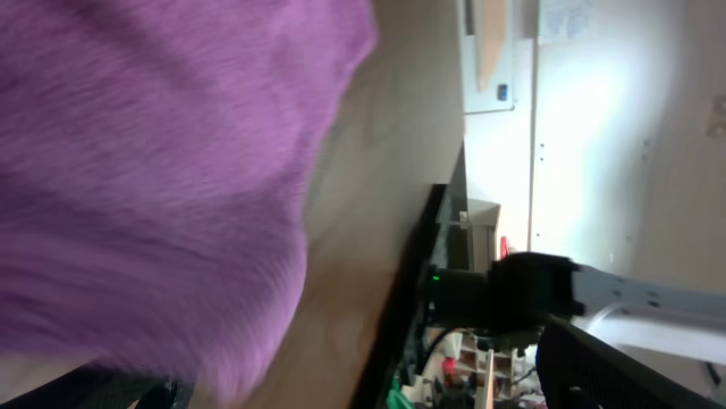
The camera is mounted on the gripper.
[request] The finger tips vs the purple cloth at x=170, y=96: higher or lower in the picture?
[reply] lower
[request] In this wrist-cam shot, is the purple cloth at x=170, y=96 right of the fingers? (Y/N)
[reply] N
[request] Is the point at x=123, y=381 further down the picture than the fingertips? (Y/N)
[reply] Y
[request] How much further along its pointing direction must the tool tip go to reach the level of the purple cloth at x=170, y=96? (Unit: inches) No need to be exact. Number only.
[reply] 3
